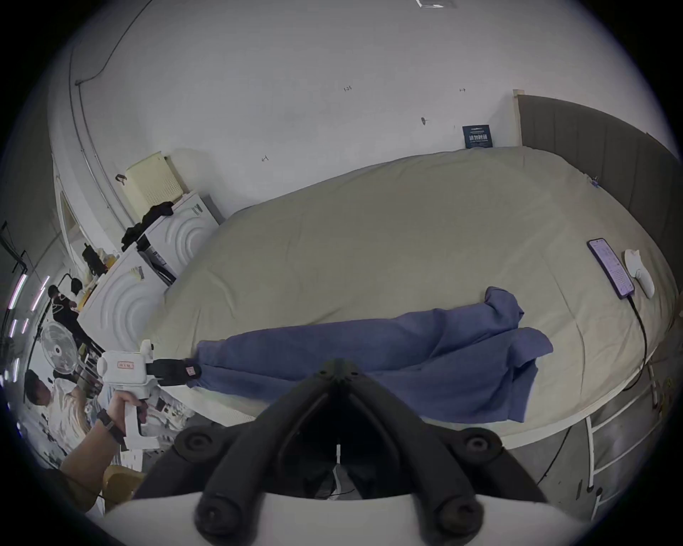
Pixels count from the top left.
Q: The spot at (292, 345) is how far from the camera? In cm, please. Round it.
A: 30 cm
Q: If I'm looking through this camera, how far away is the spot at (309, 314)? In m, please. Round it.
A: 0.38 m
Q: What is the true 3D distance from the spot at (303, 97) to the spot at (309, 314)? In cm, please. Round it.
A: 114 cm
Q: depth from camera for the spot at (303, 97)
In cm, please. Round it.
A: 82 cm
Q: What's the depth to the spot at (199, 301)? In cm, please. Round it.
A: 58 cm
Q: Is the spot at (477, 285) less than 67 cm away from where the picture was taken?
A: yes
